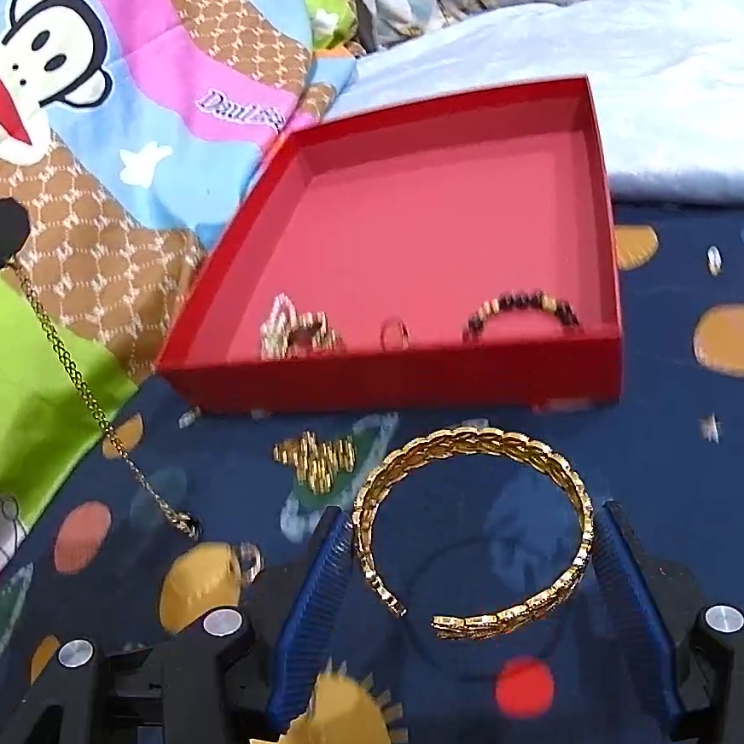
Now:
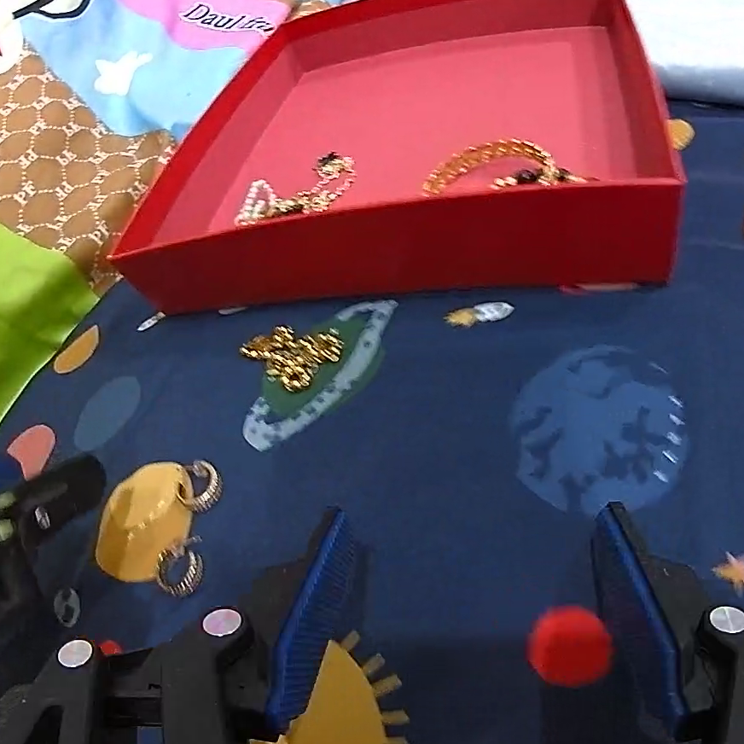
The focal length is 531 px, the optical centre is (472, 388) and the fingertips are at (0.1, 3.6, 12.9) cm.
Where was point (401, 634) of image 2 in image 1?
[402, 676]
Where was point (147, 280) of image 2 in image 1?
[188, 387]
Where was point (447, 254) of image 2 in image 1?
[439, 384]
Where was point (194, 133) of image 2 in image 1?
[219, 249]
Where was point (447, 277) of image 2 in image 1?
[440, 399]
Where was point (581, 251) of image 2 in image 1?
[545, 383]
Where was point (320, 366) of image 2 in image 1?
[339, 474]
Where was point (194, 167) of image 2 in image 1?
[221, 280]
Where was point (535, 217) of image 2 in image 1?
[508, 361]
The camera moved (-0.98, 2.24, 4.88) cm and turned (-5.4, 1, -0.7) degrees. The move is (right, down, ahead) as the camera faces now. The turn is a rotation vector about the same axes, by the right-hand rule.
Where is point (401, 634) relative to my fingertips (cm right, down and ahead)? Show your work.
Match in image 1: (402, 676)
Lens distortion: too large to triangulate
Depth ≈ 12.0 cm
Right of the camera ≈ -1.8 cm
Down from the camera ≈ 6.1 cm
Offset = (right, down, depth) − fingertips = (-1.8, 6.1, 12.0) − (0.1, 3.6, 12.9) = (-1.9, 2.5, -0.9) cm
Between the fingers? no
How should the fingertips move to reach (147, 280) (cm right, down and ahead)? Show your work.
Match in image 1: (188, 387)
Lens distortion: too large to triangulate
Depth ≈ 20.7 cm
Right of the camera ≈ -15.0 cm
Down from the camera ≈ -5.0 cm
Offset = (right, down, depth) − fingertips = (-15.0, -5.0, 20.7) − (0.1, 3.6, 12.9) = (-15.1, -8.6, 7.8) cm
Between the fingers? no
